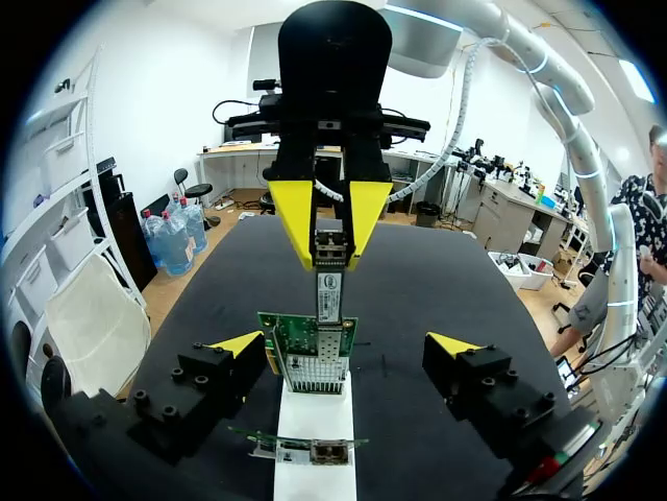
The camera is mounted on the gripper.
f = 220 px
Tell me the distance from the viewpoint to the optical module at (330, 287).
12.1 centimetres
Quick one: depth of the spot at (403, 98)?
214.6 centimetres
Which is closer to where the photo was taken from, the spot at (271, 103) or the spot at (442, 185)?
the spot at (271, 103)
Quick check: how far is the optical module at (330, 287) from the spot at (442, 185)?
267.0 centimetres
